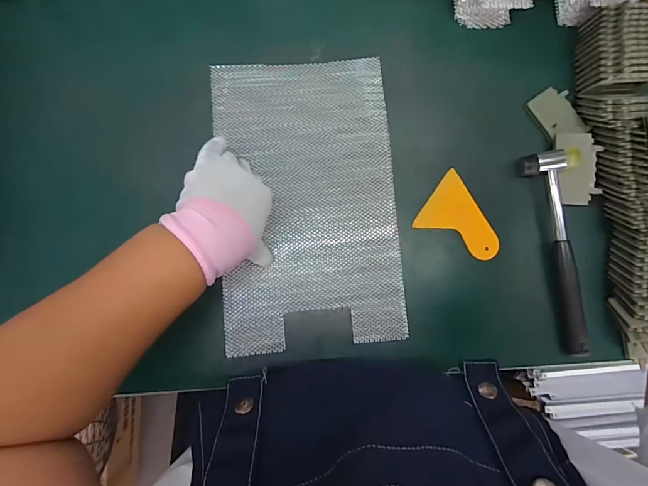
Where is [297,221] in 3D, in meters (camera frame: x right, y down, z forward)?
(-0.031, -0.024, 0.402)

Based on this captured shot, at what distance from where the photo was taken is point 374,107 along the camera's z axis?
41.3 cm

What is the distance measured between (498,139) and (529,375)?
38.2 centimetres

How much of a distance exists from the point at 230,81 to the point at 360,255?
25.4cm

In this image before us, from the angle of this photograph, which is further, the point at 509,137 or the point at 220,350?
the point at 509,137

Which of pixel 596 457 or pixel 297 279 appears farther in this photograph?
pixel 297 279

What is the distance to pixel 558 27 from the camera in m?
0.450

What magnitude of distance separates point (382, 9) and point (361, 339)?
0.394m

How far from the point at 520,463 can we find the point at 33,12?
61.6 centimetres

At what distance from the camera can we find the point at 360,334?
0.390m

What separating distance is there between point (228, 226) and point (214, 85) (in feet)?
0.699

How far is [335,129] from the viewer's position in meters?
0.417

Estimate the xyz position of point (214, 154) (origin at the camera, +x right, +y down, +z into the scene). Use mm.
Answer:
(-101, -81, 322)

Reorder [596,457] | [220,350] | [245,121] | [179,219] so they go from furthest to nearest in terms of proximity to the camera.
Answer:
[245,121], [220,350], [179,219], [596,457]

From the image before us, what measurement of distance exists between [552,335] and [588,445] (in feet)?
0.752

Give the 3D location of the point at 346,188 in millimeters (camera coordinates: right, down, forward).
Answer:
(26, -64, 413)

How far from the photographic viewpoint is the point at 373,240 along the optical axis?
0.406 m

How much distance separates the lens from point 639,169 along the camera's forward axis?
39.4 cm

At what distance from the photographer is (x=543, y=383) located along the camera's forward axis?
0.549 m

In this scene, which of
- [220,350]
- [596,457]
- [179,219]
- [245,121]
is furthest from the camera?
[245,121]

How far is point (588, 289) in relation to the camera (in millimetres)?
415

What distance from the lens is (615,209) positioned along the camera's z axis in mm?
413

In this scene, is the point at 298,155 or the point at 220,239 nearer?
the point at 220,239
